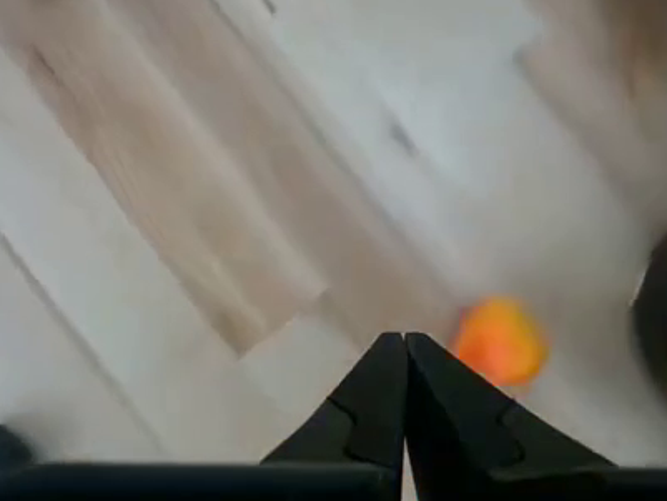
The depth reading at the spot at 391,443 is six centimetres.
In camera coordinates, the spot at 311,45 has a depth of twenty-one centimetres.
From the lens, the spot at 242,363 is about twenty-one centimetres away.
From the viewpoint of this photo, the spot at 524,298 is twenty-one centimetres away.
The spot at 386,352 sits nine centimetres from the camera.
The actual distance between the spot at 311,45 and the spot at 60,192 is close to eleven centimetres.
